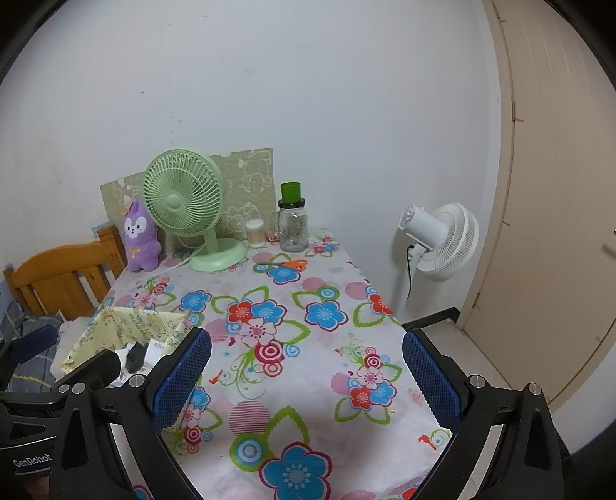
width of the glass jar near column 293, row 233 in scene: 7.8cm
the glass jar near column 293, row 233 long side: 13.6cm
